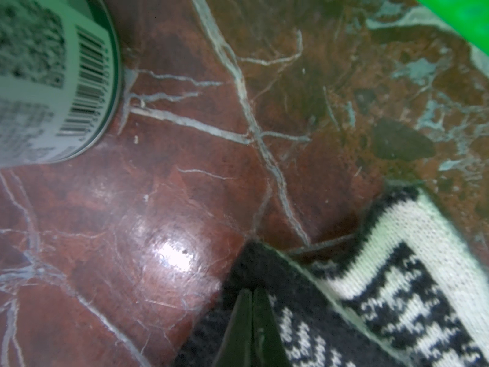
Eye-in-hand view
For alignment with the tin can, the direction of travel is left.
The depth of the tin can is 5.1 centimetres.
